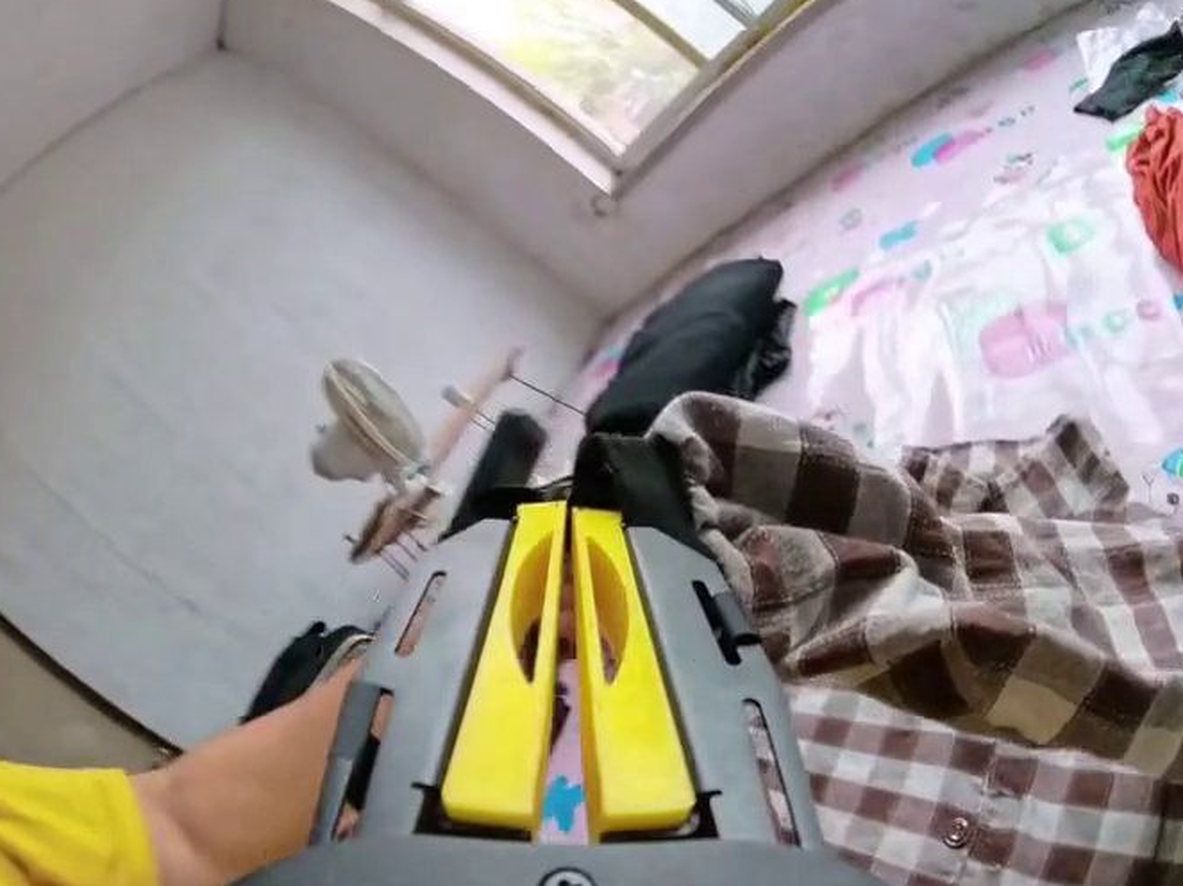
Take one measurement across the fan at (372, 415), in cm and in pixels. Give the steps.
True size: about 21.5 cm
Edge pixels: (366, 480), (377, 371)
Apparent size = sqrt((377 - 366)^2 + (480 - 371)^2) = 110 px
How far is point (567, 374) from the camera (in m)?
2.29
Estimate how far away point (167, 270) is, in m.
1.41
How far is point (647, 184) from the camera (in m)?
1.70
